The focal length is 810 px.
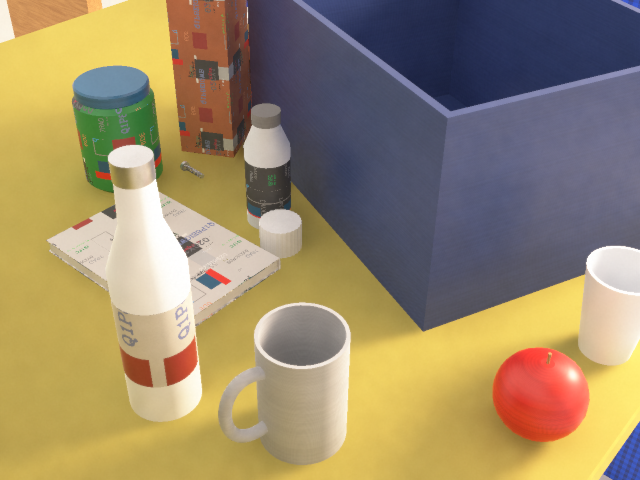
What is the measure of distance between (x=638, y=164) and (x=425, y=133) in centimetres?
23.8

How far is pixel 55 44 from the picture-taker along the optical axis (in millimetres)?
1266

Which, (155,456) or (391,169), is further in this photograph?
(391,169)

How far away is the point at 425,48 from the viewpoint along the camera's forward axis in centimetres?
107.2

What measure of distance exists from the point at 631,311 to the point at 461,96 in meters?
0.512

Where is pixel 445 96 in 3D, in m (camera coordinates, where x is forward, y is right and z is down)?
(1.129, 0.174, -0.199)

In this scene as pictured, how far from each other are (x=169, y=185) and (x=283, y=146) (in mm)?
184

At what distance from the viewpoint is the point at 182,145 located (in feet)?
3.285

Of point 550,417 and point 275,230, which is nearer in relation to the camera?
point 550,417

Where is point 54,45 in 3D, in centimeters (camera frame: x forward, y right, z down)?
(126.3, -41.2, -30.2)

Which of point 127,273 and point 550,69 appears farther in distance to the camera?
point 550,69

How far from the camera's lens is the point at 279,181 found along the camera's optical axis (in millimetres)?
842

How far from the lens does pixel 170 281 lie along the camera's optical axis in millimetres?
584

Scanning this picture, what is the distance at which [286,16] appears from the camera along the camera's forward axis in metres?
0.841

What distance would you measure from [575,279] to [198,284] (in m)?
0.372

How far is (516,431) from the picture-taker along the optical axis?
0.629 m

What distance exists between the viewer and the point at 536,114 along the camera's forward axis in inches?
26.00
